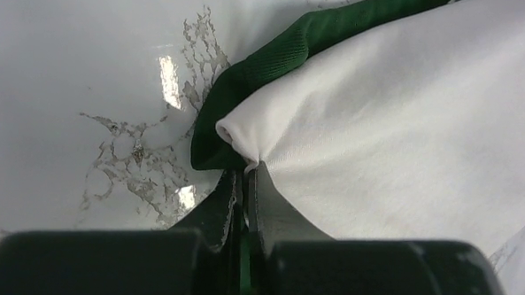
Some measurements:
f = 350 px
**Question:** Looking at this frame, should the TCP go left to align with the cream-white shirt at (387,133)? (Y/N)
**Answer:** N

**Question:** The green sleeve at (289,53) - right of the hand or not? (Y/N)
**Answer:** Y

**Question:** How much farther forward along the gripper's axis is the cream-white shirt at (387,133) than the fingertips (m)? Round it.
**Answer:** Around 0.03 m forward.

